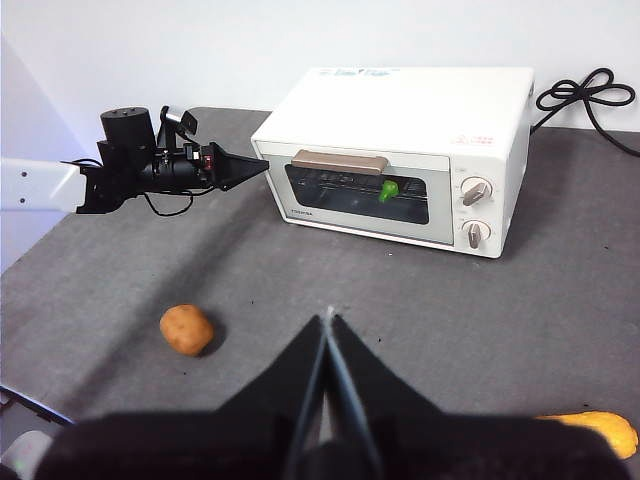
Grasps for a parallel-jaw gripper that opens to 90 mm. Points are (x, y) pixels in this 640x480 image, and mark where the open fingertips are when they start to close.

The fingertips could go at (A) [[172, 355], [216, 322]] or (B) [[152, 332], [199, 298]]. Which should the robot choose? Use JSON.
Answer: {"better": "A", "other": "slips"}

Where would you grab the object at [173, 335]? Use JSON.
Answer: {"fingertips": [[165, 351], [213, 314]]}

